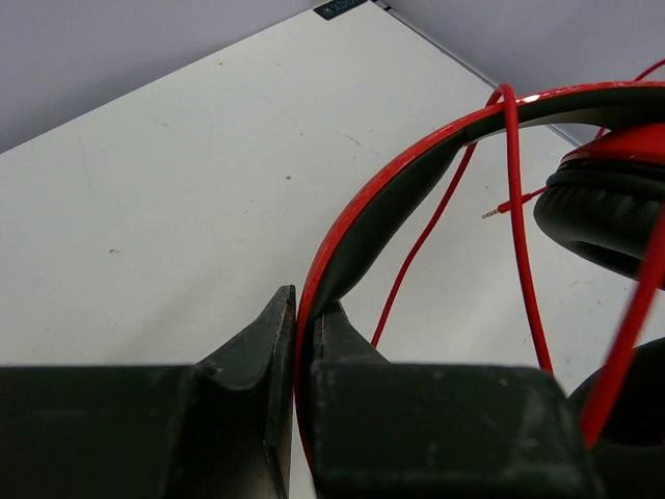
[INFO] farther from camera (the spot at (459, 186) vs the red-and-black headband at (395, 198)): the spot at (459, 186)
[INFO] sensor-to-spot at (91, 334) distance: 362 mm
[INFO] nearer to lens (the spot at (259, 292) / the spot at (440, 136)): the spot at (440, 136)
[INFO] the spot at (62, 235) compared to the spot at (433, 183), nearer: the spot at (433, 183)
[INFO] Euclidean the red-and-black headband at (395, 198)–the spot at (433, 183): 14 mm
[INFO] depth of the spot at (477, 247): 496 mm
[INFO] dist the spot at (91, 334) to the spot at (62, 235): 109 mm
